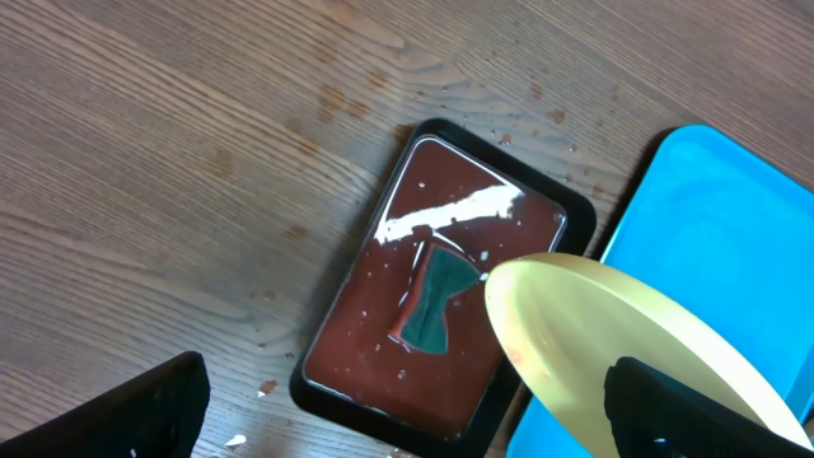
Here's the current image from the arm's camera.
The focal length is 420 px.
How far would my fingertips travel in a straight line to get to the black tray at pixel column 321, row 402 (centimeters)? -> 30.8 centimeters
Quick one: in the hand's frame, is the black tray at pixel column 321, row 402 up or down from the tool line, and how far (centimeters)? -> down 22.8 centimeters
